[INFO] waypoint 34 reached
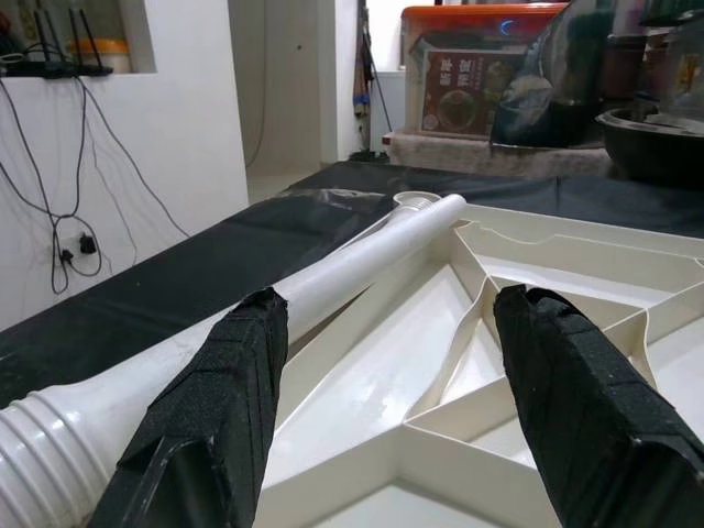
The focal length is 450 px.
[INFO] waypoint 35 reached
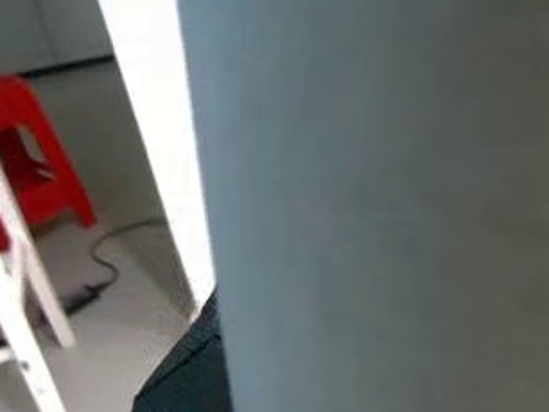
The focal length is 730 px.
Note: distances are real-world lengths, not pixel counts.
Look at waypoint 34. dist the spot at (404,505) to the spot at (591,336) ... 14.6 centimetres
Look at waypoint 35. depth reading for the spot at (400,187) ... 5.2 centimetres
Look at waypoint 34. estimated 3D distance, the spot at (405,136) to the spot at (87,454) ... 99.7 centimetres
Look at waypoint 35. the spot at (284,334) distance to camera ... 6.1 centimetres
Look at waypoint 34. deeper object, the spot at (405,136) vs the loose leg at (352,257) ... the spot at (405,136)
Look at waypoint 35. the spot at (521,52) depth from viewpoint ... 4.4 centimetres
